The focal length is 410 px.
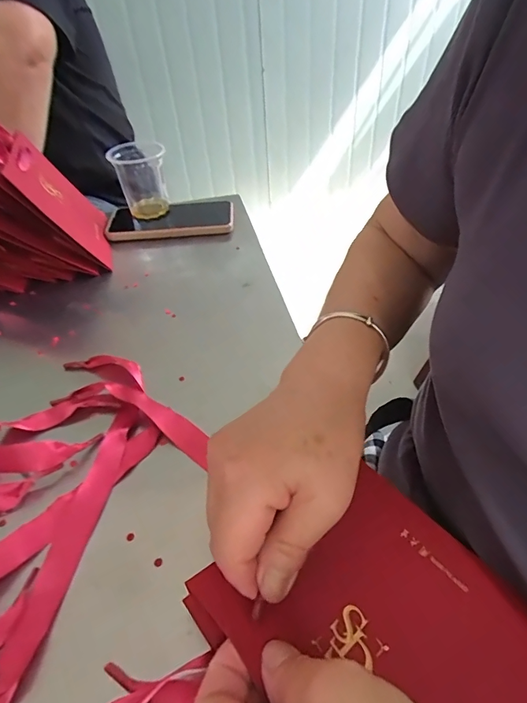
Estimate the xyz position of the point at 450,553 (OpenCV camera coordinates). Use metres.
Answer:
(0.107, 0.116, 0.237)

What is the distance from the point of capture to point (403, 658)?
198 mm

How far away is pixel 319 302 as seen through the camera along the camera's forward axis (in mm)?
2203

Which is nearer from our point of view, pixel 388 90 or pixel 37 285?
pixel 37 285

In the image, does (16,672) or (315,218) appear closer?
(16,672)

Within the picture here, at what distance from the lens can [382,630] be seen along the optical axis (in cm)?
20.8

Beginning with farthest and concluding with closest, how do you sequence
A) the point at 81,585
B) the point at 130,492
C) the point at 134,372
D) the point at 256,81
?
the point at 256,81 → the point at 134,372 → the point at 130,492 → the point at 81,585

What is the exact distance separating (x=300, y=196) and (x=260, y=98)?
454 mm

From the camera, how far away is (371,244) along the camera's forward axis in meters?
0.334

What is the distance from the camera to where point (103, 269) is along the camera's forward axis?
18.64 inches

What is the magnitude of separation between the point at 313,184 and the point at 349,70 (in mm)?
468

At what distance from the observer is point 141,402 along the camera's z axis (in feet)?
1.051

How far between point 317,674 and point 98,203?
880mm

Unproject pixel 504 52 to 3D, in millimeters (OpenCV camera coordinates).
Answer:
(110, -137, 188)

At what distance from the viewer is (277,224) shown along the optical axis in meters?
2.018

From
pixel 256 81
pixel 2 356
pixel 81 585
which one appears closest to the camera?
pixel 81 585

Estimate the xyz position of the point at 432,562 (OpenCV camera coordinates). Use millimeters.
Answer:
(95, 119, 232)

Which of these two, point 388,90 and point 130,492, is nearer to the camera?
point 130,492

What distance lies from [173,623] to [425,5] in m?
2.170

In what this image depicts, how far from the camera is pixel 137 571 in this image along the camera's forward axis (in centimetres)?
24.3

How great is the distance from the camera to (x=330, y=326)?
0.893ft

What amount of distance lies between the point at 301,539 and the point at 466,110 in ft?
0.749

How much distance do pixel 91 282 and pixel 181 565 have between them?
343 millimetres
